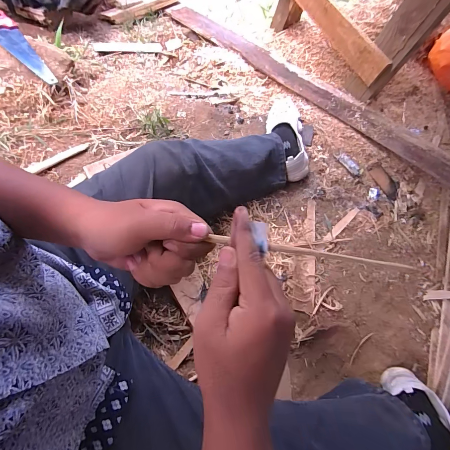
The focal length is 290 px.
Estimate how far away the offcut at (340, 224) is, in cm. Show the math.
Edge pixels: (357, 207), (326, 241)
Real size ≈ 13.1 cm
Size in pixels = √((357 - 326)² + (241 - 207)²) = 46 px
Distance from the camera = focal length · real size / size in pixels = 290 · 13.1 / 46 = 82.6 cm
